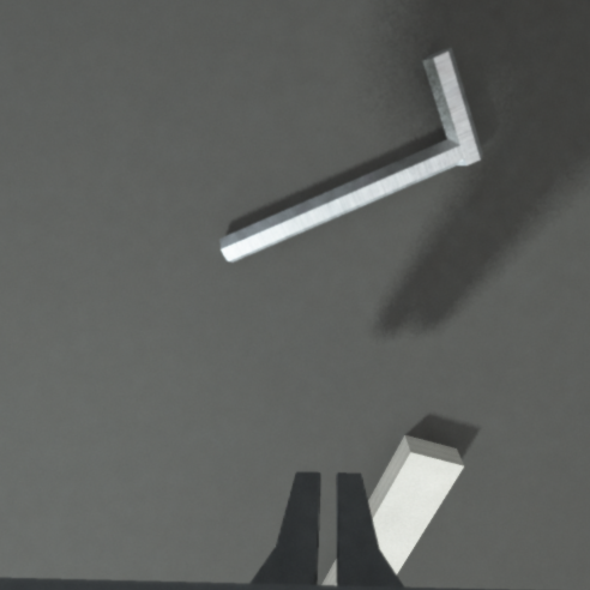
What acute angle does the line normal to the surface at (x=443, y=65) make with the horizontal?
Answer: 89 degrees
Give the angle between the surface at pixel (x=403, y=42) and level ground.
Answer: 0 degrees
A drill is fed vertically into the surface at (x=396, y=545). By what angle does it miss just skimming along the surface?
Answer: 90 degrees
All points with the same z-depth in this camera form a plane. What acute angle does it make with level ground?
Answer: 26 degrees
